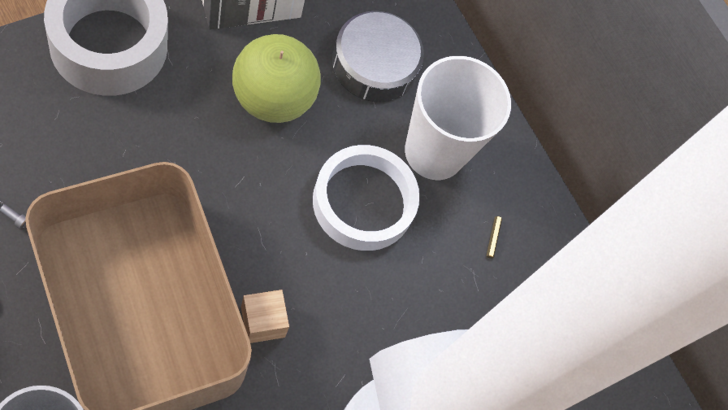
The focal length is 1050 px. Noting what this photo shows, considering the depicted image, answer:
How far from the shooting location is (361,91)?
99.1 cm

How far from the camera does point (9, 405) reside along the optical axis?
2.488ft

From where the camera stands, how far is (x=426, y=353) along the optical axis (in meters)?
0.721

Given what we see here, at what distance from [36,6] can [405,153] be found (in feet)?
3.096

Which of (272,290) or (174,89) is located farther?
(174,89)

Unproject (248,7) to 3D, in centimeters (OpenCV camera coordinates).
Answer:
(-10.9, -18.6, 98.8)

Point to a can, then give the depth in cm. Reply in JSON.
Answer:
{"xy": [377, 56], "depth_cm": 98.7}

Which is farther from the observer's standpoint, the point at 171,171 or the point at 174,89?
the point at 174,89

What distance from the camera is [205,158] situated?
3.131ft

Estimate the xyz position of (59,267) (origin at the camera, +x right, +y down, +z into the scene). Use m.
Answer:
(-0.259, 0.053, 0.889)

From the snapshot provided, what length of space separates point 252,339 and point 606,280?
0.485 meters

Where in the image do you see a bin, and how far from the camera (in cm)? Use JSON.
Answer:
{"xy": [139, 292], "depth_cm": 89.3}

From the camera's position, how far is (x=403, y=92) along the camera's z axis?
1.004 metres

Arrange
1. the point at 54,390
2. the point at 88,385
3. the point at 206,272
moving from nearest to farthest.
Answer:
the point at 54,390 → the point at 88,385 → the point at 206,272

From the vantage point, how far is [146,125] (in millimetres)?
957

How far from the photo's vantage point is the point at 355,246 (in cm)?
93.8

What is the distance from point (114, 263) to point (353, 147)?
0.776 ft

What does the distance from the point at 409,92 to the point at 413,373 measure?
14.79 inches

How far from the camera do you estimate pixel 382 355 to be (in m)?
0.738
